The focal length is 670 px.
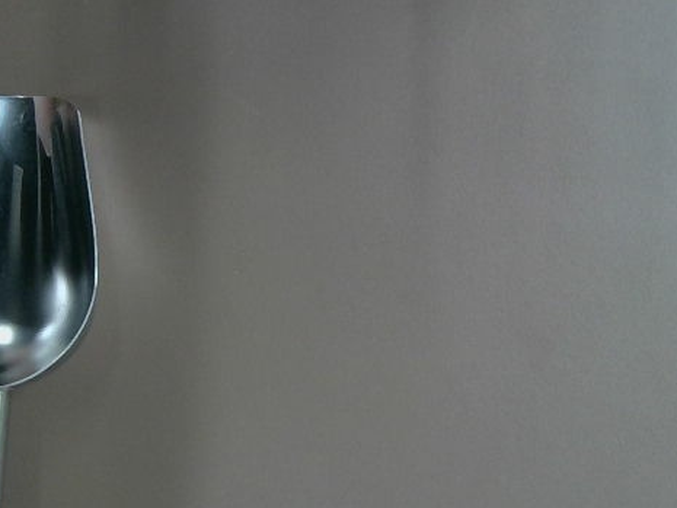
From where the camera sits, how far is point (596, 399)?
360 mm

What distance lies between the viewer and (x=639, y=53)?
364mm

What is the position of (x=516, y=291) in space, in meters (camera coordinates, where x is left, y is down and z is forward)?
(-0.093, 0.020, 0.358)

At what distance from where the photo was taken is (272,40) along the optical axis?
1.156 feet

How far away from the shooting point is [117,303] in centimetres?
34.6

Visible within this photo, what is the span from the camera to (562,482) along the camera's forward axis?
0.358m

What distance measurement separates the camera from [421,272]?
356 mm

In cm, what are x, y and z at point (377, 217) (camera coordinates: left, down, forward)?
(-2.1, -1.9, 35.4)

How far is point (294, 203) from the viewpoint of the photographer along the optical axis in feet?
1.155

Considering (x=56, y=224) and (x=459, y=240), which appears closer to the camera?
(x=56, y=224)

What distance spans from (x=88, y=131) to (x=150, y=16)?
6.8cm

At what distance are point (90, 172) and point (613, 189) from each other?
275mm

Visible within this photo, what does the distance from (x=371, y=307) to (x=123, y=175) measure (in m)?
0.147

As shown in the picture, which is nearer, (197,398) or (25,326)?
(25,326)

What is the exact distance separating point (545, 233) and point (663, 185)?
0.068m

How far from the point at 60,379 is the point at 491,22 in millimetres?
293

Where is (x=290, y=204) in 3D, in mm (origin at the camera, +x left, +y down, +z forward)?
(25, -26, 352)

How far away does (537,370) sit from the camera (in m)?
0.358

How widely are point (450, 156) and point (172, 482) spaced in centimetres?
22.4

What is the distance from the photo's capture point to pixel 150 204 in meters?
0.347

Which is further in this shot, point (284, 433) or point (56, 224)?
point (284, 433)
